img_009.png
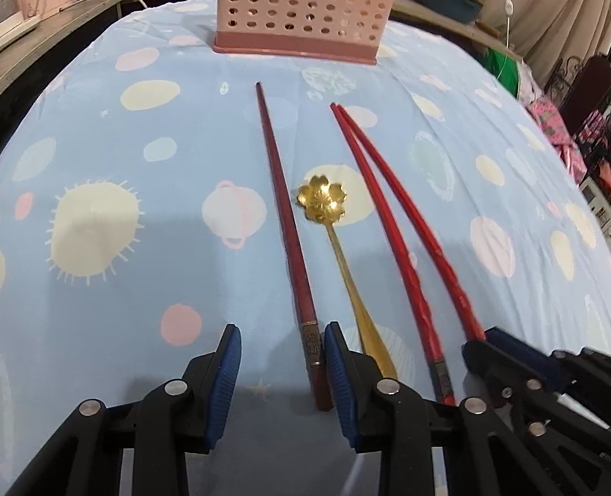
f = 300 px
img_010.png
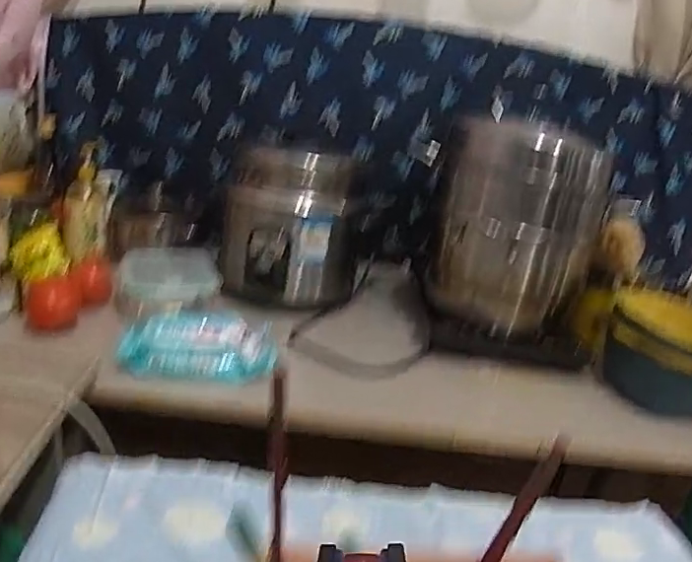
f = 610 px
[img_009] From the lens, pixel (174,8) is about 348 millimeters away.
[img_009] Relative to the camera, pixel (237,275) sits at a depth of 139 millimeters.
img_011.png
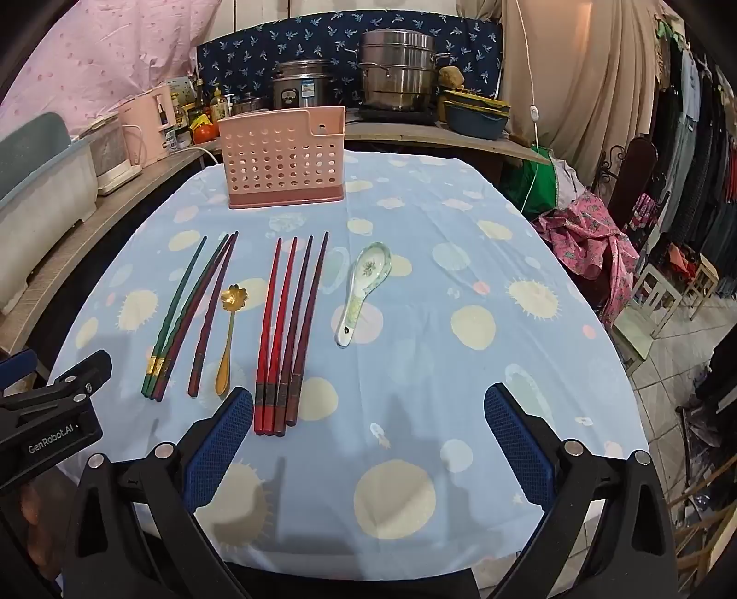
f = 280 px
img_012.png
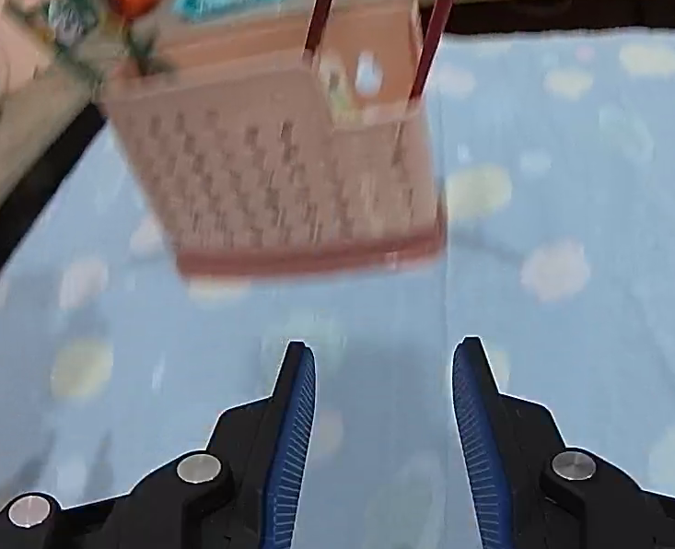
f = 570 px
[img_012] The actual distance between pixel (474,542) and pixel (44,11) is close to 897 millimeters.
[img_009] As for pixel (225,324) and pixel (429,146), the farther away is pixel (429,146).
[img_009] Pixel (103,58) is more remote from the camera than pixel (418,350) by 98 millimeters.
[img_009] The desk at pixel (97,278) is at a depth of 123 millimeters.
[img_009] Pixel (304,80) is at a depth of 238 millimeters.
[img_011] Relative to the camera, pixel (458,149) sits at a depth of 798 millimeters.
